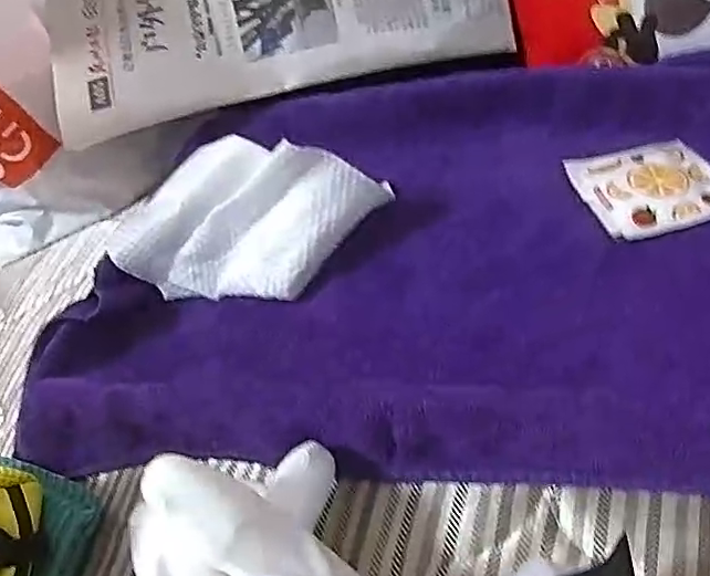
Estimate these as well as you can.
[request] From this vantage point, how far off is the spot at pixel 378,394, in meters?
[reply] Close to 0.207 meters.
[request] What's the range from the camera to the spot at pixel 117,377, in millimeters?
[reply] Close to 308 millimeters.
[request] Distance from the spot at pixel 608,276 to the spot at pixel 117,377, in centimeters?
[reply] Somewhere around 22.3 centimeters.
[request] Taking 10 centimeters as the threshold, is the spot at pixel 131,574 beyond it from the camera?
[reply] Yes
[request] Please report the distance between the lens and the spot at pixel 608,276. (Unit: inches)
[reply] 9.8 inches.
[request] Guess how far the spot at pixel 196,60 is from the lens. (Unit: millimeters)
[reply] The depth is 386 millimeters.
